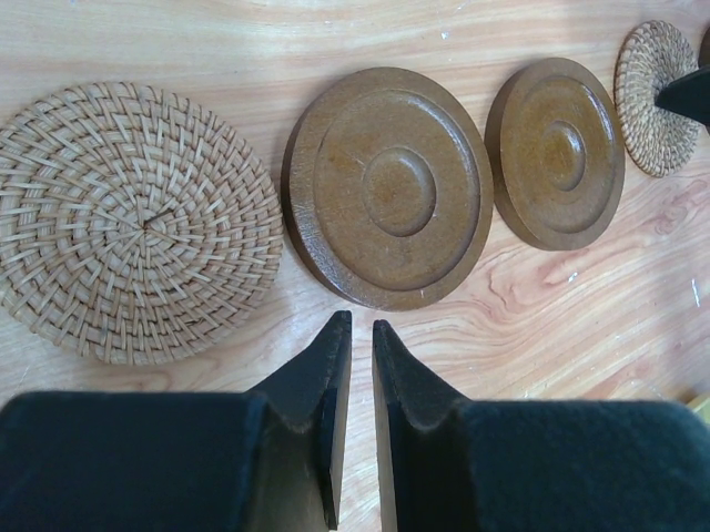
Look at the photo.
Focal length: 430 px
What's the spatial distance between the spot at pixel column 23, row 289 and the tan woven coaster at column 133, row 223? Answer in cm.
about 3.8 centimetres

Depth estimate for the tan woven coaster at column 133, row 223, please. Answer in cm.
about 15.0 centimetres

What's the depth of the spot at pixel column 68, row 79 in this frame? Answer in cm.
about 14.4 centimetres

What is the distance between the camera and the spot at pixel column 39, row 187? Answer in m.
about 0.137 metres

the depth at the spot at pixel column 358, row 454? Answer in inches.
about 8.0 inches

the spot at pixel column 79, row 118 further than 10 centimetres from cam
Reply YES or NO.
YES

